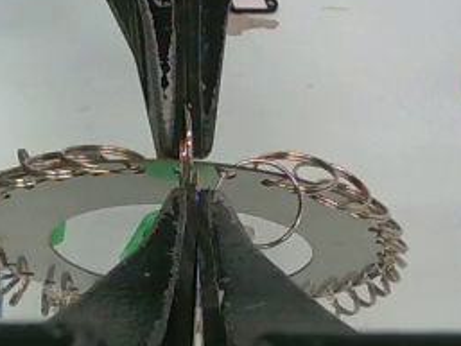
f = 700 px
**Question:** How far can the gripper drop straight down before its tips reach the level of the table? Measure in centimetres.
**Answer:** The drop is 27.4 cm.

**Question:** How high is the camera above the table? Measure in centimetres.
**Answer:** The camera is at 40.5 cm.

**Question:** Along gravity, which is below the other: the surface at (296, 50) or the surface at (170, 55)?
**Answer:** The surface at (296, 50) is lower.

